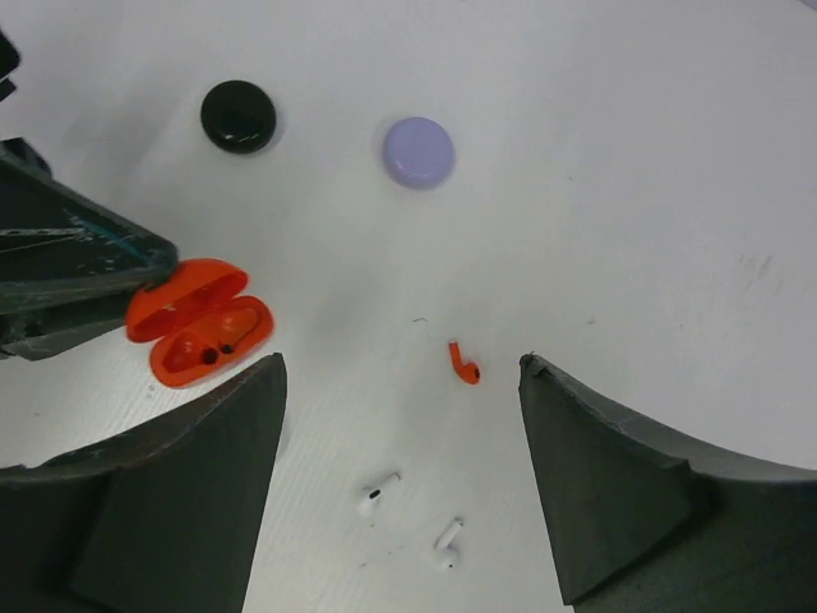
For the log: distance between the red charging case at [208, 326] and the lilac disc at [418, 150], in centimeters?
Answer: 20.8
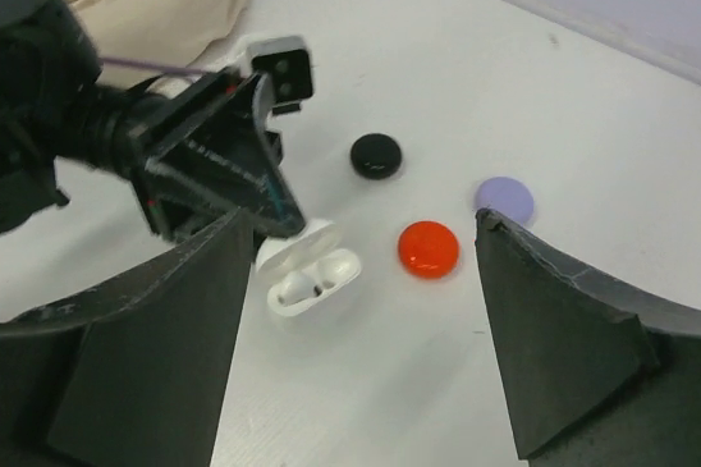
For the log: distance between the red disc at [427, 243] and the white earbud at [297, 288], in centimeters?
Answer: 18.3
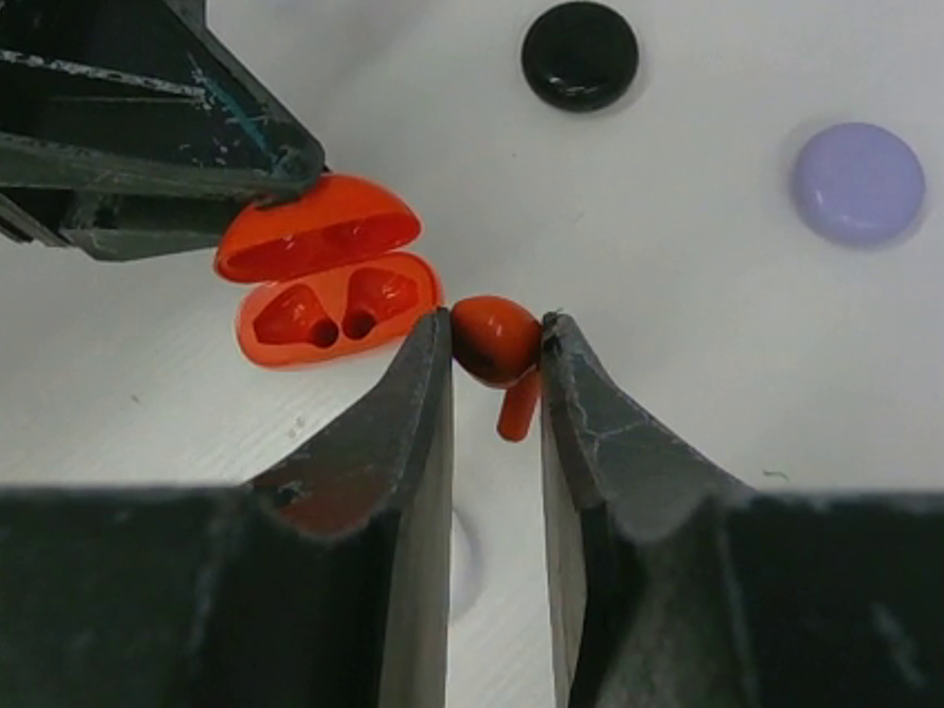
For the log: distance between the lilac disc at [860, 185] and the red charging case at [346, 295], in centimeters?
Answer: 21.5
